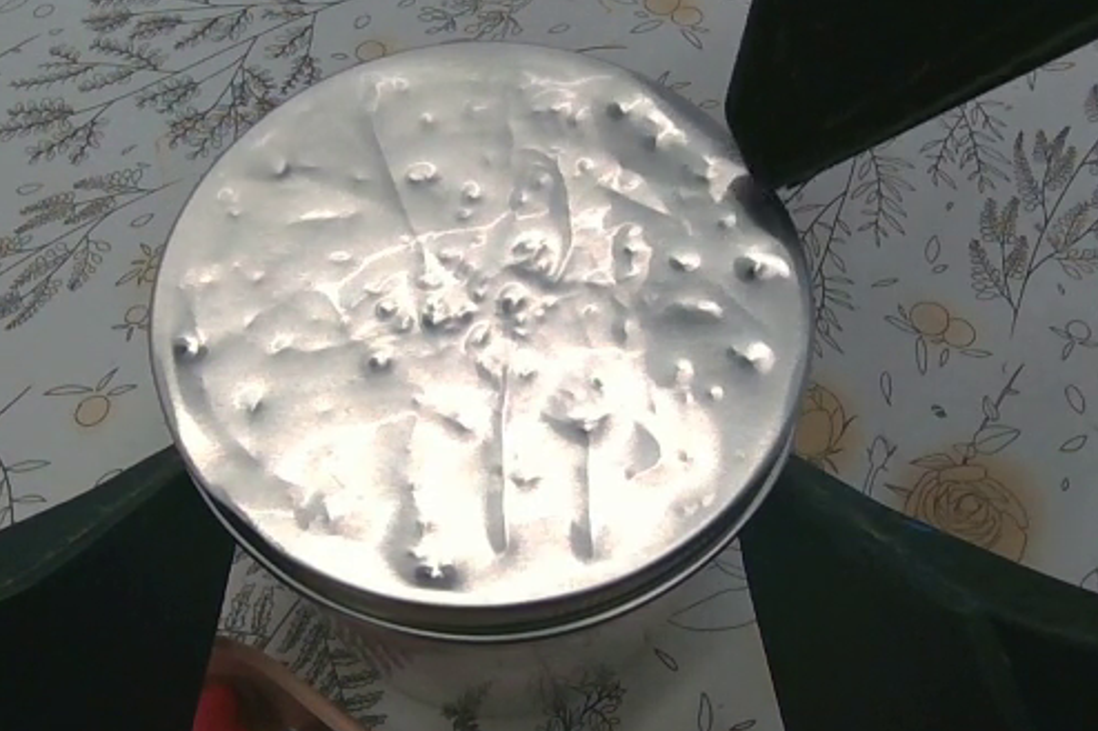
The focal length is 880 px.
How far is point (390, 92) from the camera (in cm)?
12.5
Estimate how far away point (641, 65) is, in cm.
26.3
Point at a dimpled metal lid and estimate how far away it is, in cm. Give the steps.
Location: (481, 325)
Opposite edges: (155, 309), (805, 371)
Size in the image = √((805 - 155)² + (371 - 309)²) = 653 px
Real size ≈ 8.0 cm
Depth = focal length × real size / size in the image = 880 × 8.0 / 653 = 10.8 cm
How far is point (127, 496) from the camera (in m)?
0.11
